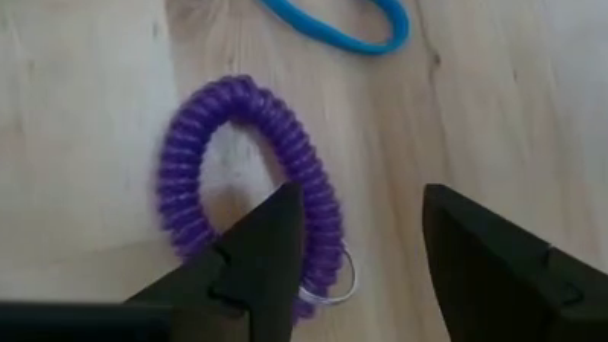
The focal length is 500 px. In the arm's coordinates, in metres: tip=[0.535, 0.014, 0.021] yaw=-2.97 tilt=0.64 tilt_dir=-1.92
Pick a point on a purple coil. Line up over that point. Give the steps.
Purple coil: at (230, 100)
Going straight down, the gripper lands at: (329, 203)
Gap right in the image ≈ -0.027 m
Gap up in the image ≈ 0.025 m
Image right, in the arm's axes = (cos(yaw), sin(yaw)) = (cos(-2.97), sin(-2.97)) = (-0.985, -0.171)
Image up, in the arm's axes = (-sin(yaw), cos(yaw)) = (0.171, -0.985)
Move = gap right · image right + gap up · image up = -0.027 · (-0.985, -0.171) + 0.025 · (0.171, -0.985) = (0.031, -0.020) m
New position = tip + move = (0.535, 0.014) + (0.031, -0.020) = (0.566, -0.006) m
Length of the move = √(0.031² + (-0.020)²) = 0.037 m
Lined up before moving (within 0.02 m)? 0.037 ≥ 0.02, so no
